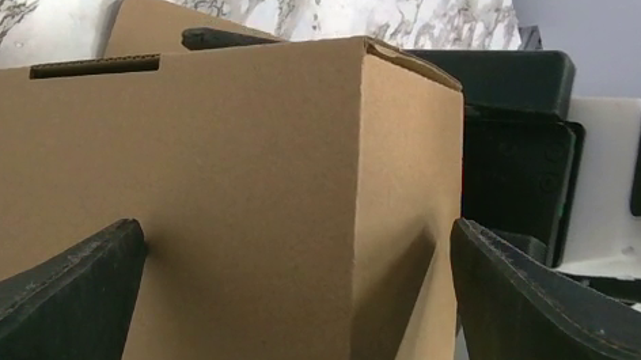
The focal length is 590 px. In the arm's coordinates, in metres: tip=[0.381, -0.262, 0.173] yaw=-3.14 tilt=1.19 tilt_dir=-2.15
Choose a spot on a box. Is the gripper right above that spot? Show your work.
Box: at (276, 150)
Going straight down, the gripper lands at: (294, 232)
Gap right in the image ≈ -0.018 m
Gap up in the image ≈ 0.020 m
Image right, in the arm's axes = (cos(yaw), sin(yaw)) = (cos(-3.14), sin(-3.14)) = (-1.000, -0.002)
Image up, in the arm's axes = (-sin(yaw), cos(yaw)) = (0.002, -1.000)
Move = gap right * image right + gap up * image up = -0.018 * (-1.000, -0.002) + 0.020 * (0.002, -1.000) = (0.018, -0.020) m
Goal = tip + move = (0.381, -0.262) + (0.018, -0.020) = (0.399, -0.282) m
Distance to move = sqrt(0.018^2 + (-0.020)^2) = 0.027 m
Lined up (within 0.02 m)? 0.027 >= 0.02, so no
